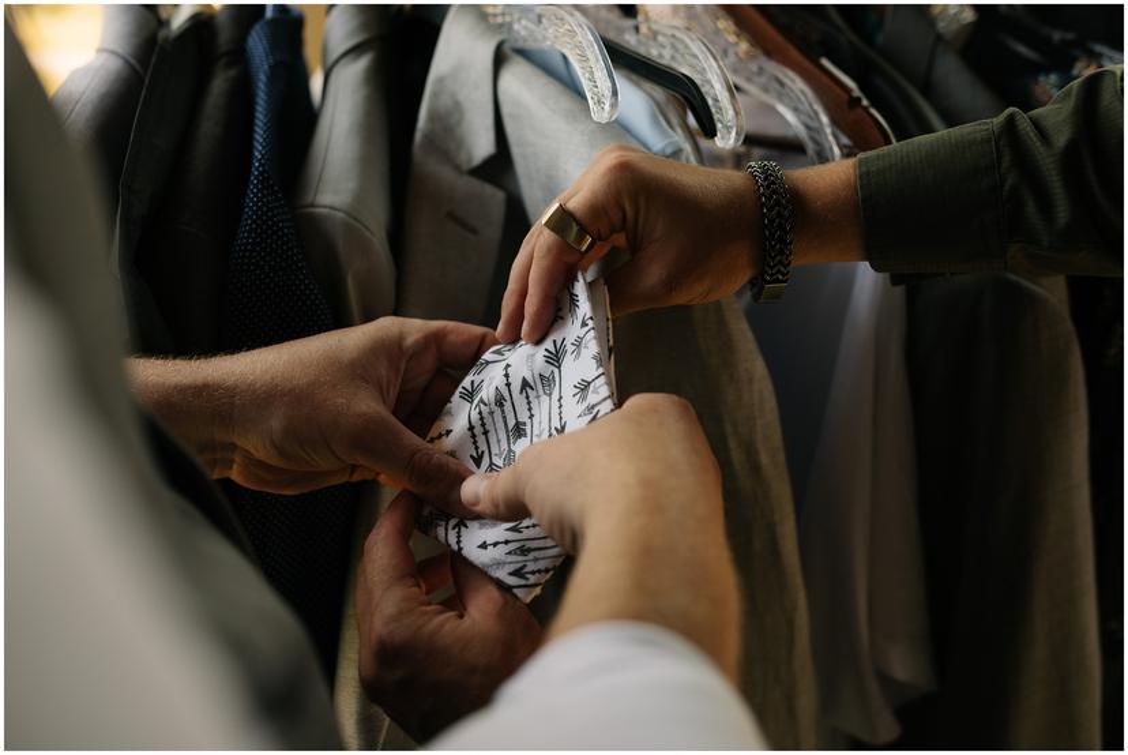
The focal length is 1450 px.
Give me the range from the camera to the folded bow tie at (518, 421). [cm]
66.5 cm
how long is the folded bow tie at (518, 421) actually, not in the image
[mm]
140 mm
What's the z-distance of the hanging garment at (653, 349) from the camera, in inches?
30.5 in
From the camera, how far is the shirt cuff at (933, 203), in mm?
760 mm
